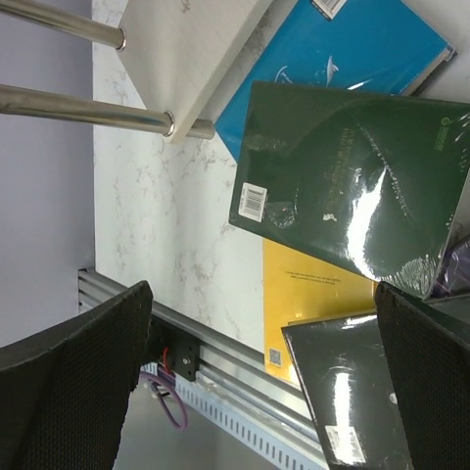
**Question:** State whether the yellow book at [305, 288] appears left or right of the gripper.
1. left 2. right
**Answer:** 2

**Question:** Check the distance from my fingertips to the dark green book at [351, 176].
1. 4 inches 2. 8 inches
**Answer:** 2

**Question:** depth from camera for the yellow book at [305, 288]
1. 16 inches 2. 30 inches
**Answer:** 1

